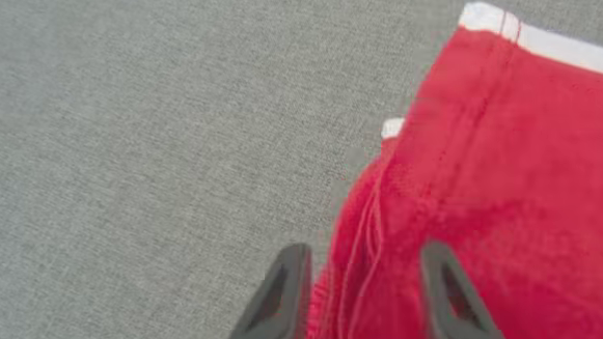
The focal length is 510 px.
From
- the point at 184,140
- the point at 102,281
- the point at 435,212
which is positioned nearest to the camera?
the point at 435,212

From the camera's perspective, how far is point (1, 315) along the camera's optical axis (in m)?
0.206

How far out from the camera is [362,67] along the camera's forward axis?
8.46 inches

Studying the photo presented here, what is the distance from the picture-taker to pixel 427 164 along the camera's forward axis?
0.436 ft

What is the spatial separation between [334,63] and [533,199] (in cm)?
11.8

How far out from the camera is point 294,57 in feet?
0.747

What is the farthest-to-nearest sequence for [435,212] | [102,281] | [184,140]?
[184,140] > [102,281] > [435,212]

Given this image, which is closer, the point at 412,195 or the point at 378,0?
the point at 412,195

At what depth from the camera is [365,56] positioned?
0.714 feet

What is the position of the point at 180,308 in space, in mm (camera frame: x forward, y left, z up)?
(183, 43, -50)

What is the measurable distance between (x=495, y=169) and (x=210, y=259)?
0.108 meters

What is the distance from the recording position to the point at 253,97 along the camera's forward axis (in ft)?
0.726

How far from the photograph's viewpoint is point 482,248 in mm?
121

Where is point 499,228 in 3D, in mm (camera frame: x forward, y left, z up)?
(122, -50, -15)

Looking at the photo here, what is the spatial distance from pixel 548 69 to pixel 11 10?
0.277 meters

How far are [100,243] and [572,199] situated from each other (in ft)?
0.562

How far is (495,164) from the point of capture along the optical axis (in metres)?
0.130

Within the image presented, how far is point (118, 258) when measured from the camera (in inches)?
7.91

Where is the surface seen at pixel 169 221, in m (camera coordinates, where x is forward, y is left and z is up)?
(0.202, 0.050, -0.020)

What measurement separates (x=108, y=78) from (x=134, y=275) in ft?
0.330

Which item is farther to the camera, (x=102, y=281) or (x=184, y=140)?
(x=184, y=140)

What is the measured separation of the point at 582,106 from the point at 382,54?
9.7 cm

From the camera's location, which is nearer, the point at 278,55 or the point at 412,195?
the point at 412,195
